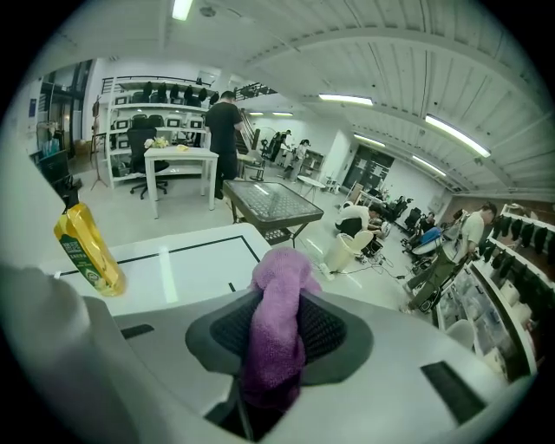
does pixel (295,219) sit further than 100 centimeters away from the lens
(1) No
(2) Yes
(1) No
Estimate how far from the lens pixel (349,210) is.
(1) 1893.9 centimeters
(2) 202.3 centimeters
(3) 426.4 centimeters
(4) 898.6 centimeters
(2) 202.3 centimeters
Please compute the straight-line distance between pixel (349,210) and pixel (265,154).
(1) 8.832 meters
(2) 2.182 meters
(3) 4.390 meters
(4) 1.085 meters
(3) 4.390 meters
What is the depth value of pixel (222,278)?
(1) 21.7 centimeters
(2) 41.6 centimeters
(1) 21.7 centimeters
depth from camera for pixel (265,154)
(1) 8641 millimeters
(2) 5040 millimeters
(2) 5040 millimeters
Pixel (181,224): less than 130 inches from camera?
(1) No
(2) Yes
(2) Yes
